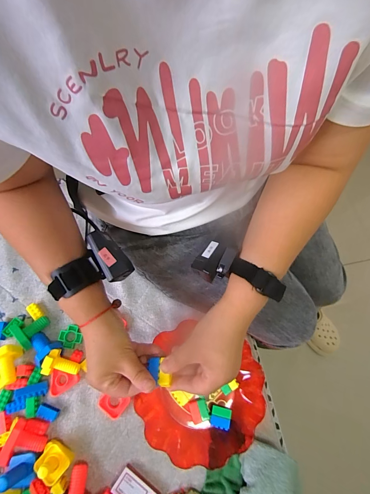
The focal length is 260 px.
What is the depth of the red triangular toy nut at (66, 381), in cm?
45.0
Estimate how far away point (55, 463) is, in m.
0.37
